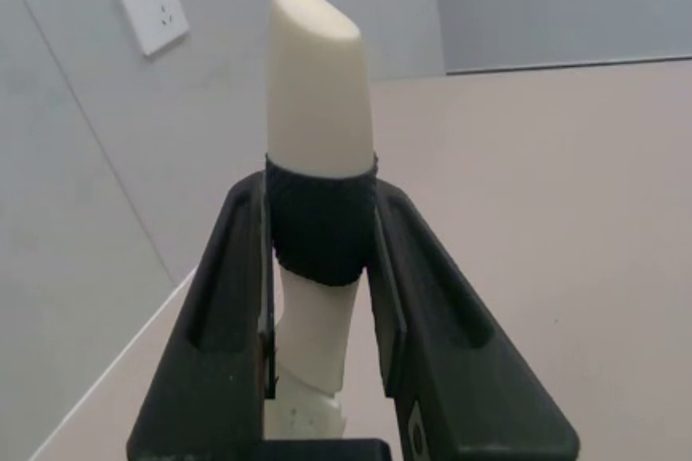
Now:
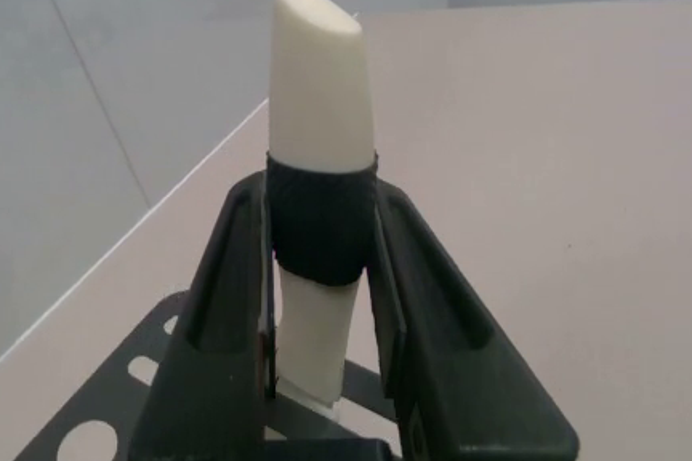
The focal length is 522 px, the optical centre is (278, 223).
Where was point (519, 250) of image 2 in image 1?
[510, 322]
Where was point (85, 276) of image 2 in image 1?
[120, 353]
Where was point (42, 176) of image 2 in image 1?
[81, 270]
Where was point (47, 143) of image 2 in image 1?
[84, 240]
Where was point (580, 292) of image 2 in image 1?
[564, 362]
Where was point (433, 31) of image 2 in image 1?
[428, 96]
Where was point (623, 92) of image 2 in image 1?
[604, 157]
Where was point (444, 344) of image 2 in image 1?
on the gripper
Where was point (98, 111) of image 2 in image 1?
[127, 205]
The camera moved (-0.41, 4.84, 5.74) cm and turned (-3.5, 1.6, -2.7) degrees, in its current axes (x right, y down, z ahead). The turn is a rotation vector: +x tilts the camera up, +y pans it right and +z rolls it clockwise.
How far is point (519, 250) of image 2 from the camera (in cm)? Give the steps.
Match in image 1: (510, 322)
Lens distortion: small
With the camera's turn undone = (510, 322) rotated by (3.5, -1.6, 2.7) degrees = (486, 299)
Parallax in y = 299 - 250 = 49 px
Pixels from centre = 299 - 223 = 76 px
Depth = (focal length * move down - pixels from centre * move ahead) / parallax = (522 * 4.84 - 76 * 5.74) / 49 = (2526.48 - 436.24) / 49 = 2090.24 / 49 = 42.7 cm
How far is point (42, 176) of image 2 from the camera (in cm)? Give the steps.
Match in image 1: (81, 270)
Lens distortion: small
With the camera's turn undone = (81, 270) rotated by (3.5, -1.6, 2.7) degrees = (64, 229)
Parallax in y = 229 - 176 = 53 px
Pixels from centre = 229 - 223 = 6 px
Depth = (focal length * move down - pixels from centre * move ahead) / parallax = (522 * 4.84 - 6 * 5.74) / 53 = (2526.48 - 34.44) / 53 = 2492.04 / 53 = 47.0 cm
